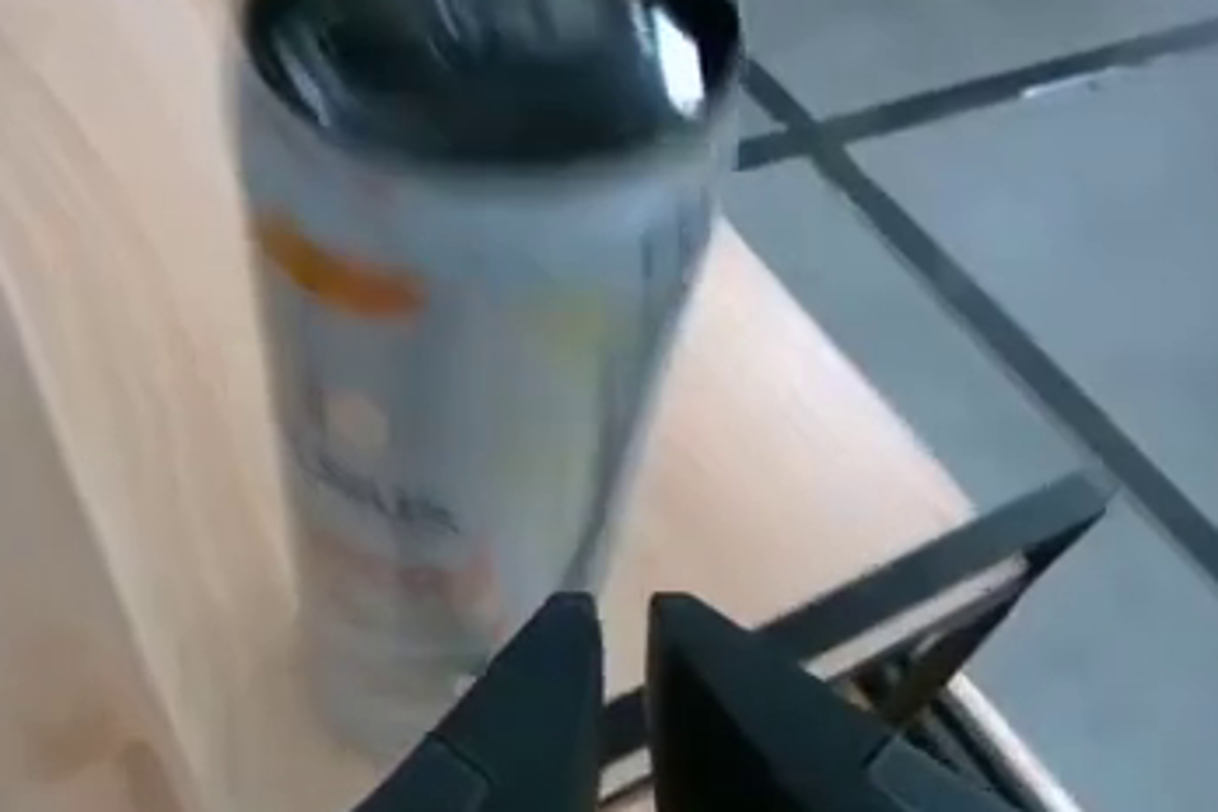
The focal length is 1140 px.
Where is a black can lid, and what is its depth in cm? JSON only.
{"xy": [491, 26], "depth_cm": 13.0}
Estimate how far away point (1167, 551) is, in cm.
155.5
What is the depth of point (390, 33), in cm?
12.9
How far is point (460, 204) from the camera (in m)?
0.125
